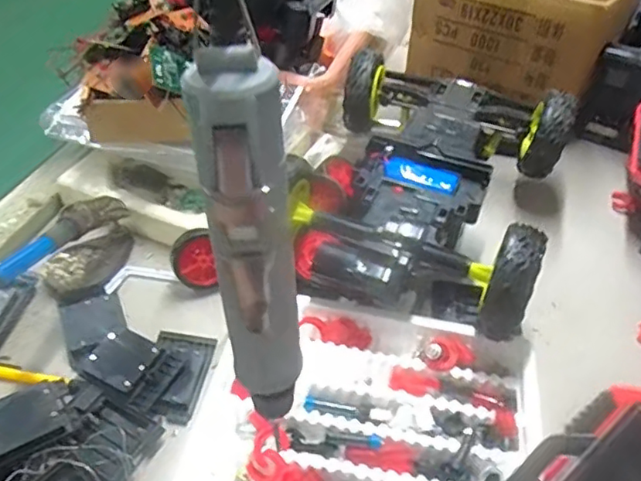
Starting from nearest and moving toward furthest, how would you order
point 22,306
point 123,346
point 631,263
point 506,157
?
1. point 123,346
2. point 22,306
3. point 631,263
4. point 506,157

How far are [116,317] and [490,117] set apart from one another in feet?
1.470

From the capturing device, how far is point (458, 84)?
2.274 ft

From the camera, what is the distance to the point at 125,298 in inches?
22.18

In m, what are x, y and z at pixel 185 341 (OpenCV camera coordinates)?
(-0.122, 0.091, 0.524)

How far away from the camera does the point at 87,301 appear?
1.806 feet

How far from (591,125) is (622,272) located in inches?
9.15

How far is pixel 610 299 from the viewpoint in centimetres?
58.4

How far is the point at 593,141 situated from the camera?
76.1cm

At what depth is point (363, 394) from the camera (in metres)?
0.470

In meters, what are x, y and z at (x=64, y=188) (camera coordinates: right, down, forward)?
(-0.275, -0.056, 0.625)

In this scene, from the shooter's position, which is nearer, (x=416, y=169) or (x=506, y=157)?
(x=416, y=169)

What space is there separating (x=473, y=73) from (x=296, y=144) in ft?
0.848

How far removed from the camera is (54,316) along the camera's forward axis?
1.797ft

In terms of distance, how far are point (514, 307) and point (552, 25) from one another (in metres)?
0.394

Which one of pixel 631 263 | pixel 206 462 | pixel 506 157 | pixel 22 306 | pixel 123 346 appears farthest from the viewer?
pixel 506 157

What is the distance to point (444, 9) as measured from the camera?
2.334 ft

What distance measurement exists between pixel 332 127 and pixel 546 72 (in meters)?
0.270

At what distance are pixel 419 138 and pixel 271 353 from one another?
38.8cm

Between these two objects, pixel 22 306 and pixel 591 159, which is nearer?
pixel 22 306

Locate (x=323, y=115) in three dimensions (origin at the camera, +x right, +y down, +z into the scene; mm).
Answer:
(4, -157, 732)

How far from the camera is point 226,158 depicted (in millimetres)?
188
